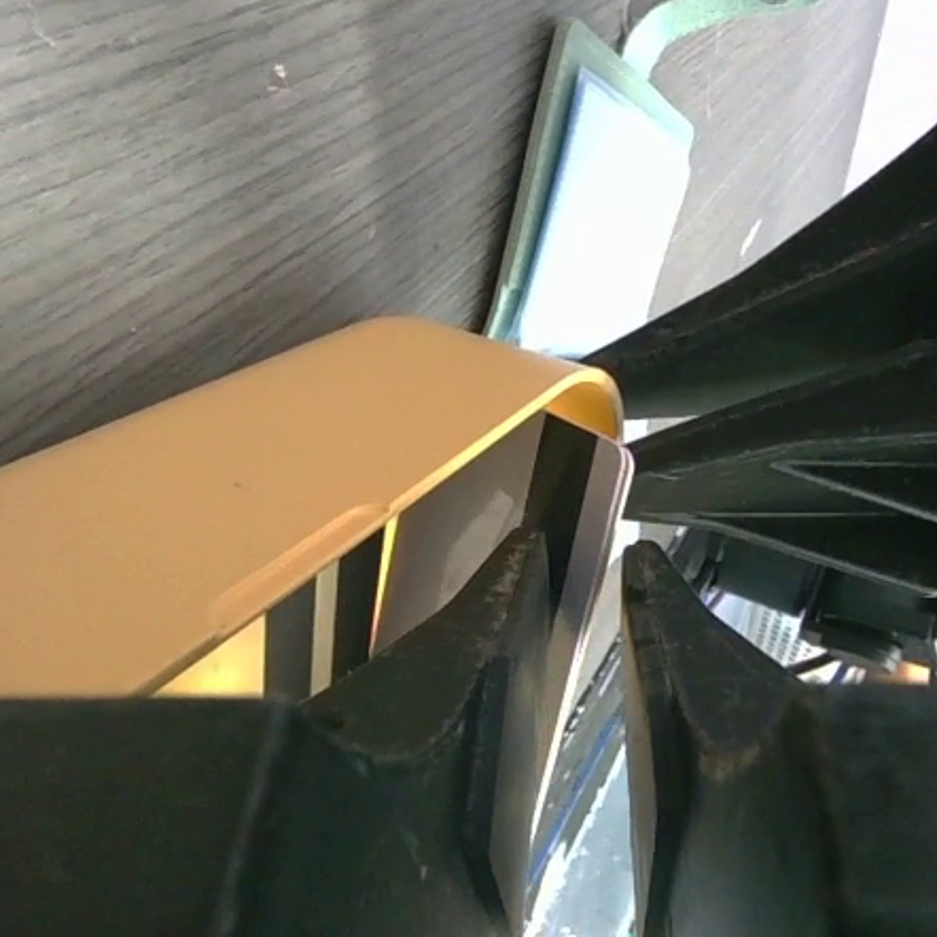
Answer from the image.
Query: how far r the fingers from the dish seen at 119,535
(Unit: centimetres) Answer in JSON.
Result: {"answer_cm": 7.9}
